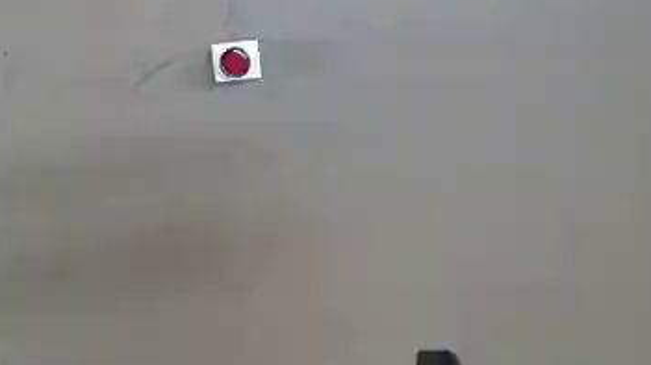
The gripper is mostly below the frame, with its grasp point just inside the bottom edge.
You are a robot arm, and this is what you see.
Q1. In this image, is the red button switch at <234, 62> less than 20 cm from the tips of the fingers? Return JSON.
A1. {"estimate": false}

